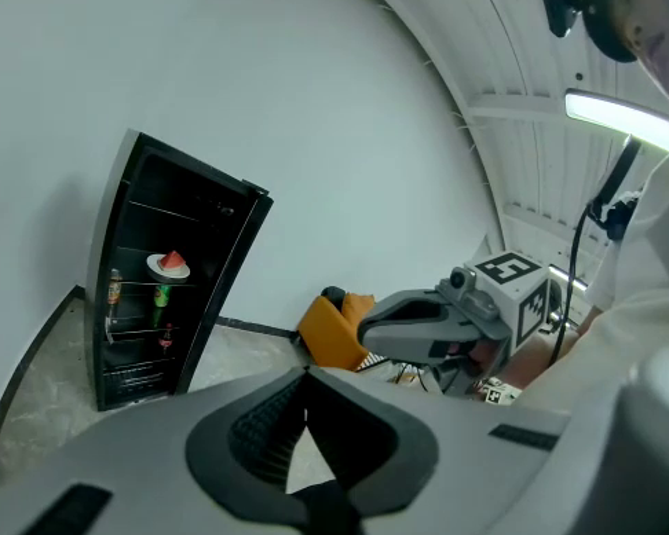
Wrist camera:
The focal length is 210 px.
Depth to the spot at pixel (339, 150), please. 1277 millimetres
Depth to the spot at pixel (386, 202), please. 1672 millimetres
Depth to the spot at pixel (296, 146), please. 1134 millimetres
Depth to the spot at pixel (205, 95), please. 760 millimetres
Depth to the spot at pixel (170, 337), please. 688 millimetres
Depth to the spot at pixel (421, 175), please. 1740 millimetres
